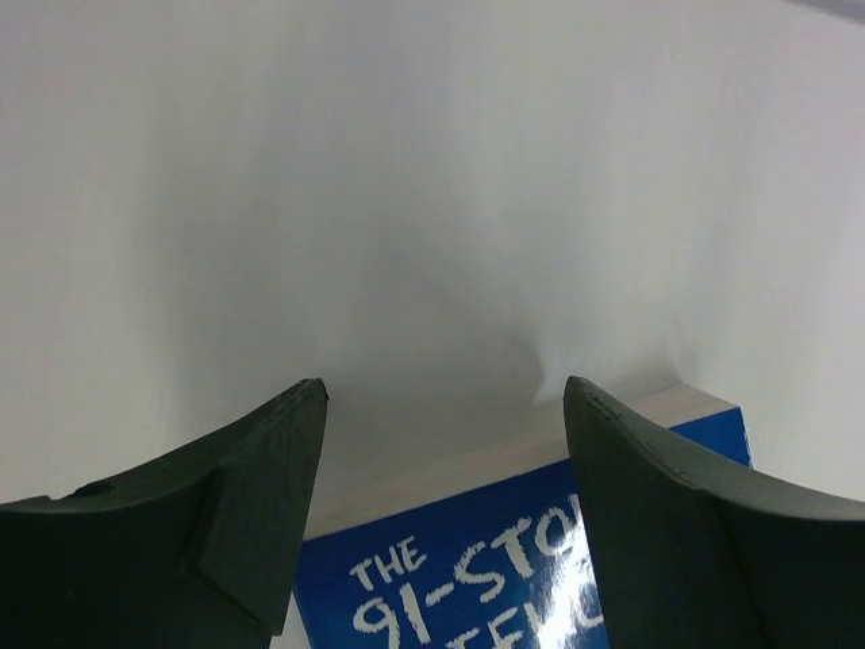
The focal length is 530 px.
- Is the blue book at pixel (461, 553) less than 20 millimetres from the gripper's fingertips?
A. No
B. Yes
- A. No
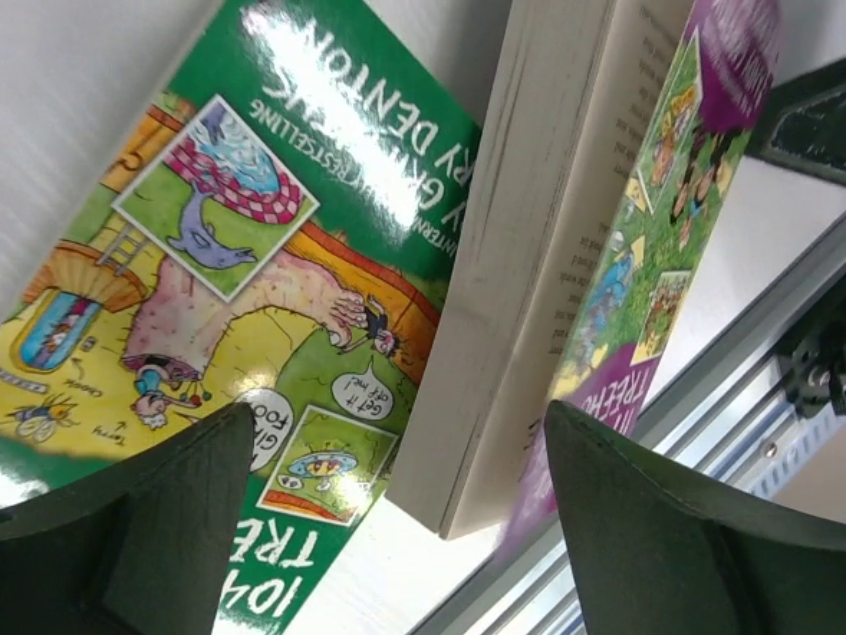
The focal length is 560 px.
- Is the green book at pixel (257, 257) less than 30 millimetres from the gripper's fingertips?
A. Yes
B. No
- B. No
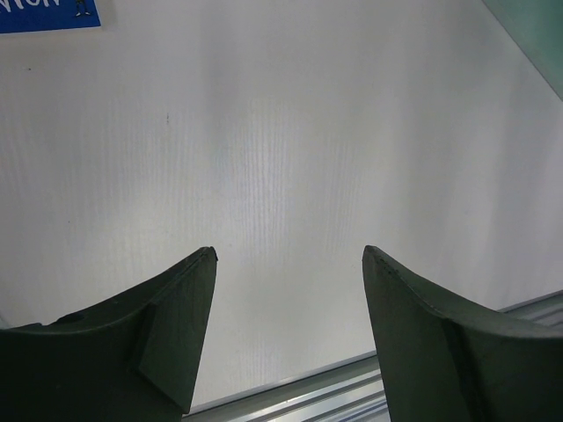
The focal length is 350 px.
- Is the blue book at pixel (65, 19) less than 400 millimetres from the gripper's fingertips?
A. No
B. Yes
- B. Yes
